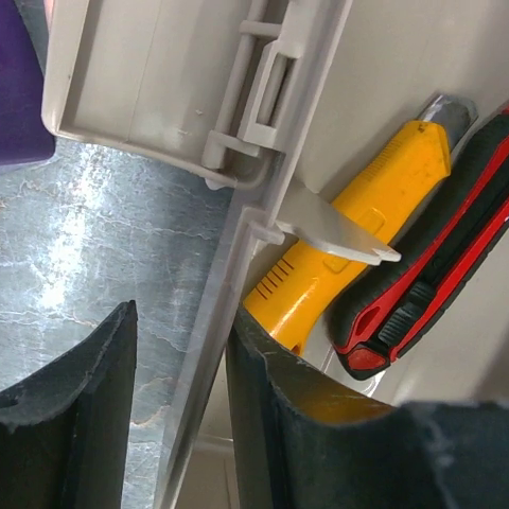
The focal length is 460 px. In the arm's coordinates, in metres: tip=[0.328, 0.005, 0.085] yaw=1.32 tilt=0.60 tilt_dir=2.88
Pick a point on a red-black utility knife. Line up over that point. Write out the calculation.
Red-black utility knife: pixel (389, 306)
Spot straight below the gripper: (180, 252)
Offset right in the image ≈ 0.087 m
Offset up in the image ≈ -0.015 m
Image right, in the arm's axes = (cos(yaw), sin(yaw)) = (cos(1.32), sin(1.32)) = (0.248, 0.969)
Image up, in the arm's axes = (-sin(yaw), cos(yaw)) = (-0.969, 0.248)
Move = offset right × image right + offset up × image up = 0.087 × (0.248, 0.969) + (-0.015) × (-0.969, 0.248) = (0.036, 0.081) m
Goal = tip + move = (0.328, 0.005) + (0.036, 0.081) = (0.364, 0.086) m
Length of the move = √(0.036² + 0.081²) = 0.089 m
Lined up before the move (within 0.02 m)? 0.089 ≥ 0.02, so no
